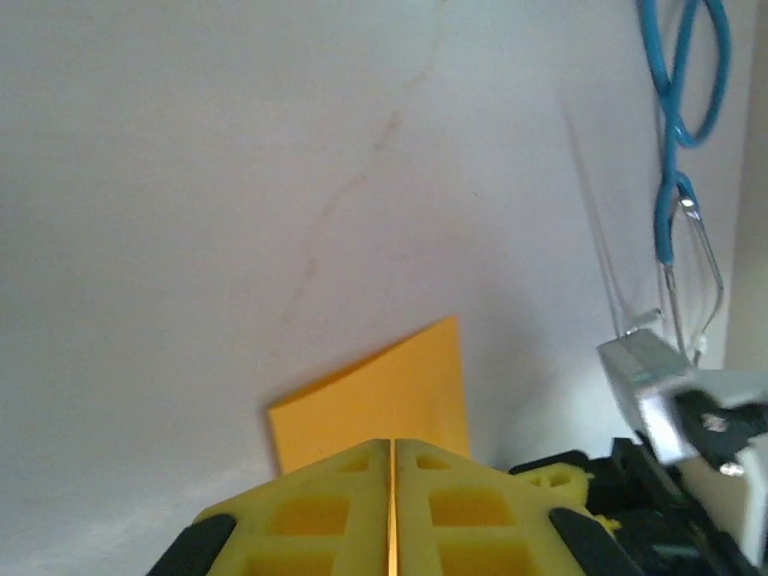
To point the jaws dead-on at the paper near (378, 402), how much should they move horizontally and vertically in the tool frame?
Left 0.2 inches, then down 2.0 inches.
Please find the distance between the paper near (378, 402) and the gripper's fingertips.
3.8 inches.
